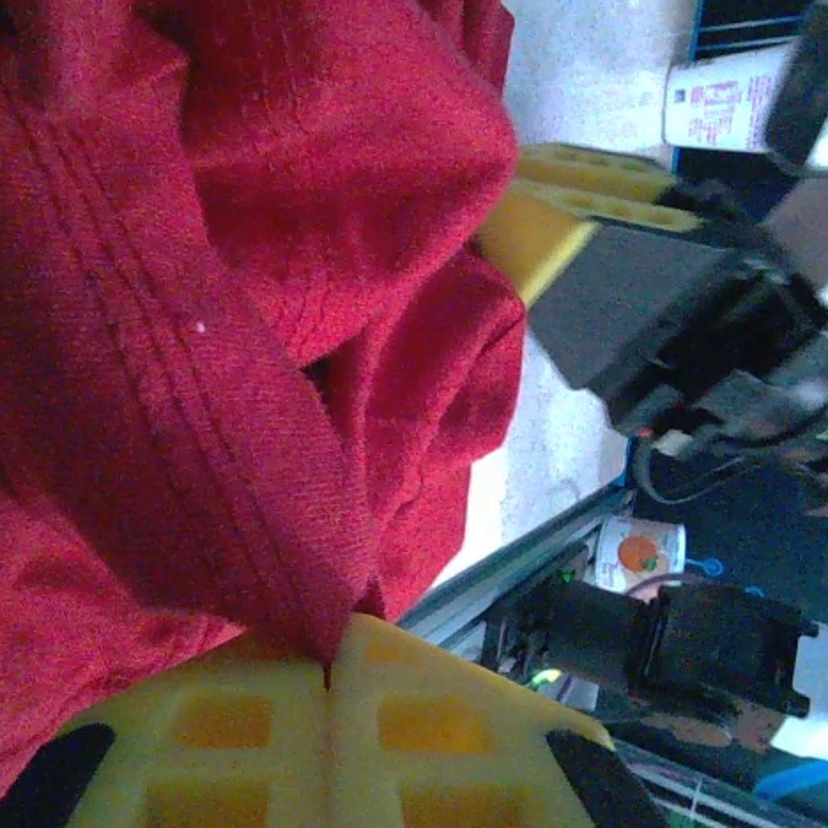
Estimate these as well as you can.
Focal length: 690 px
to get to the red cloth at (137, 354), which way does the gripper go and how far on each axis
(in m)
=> 0.021 m left, then 0.043 m up, then 0.002 m forward
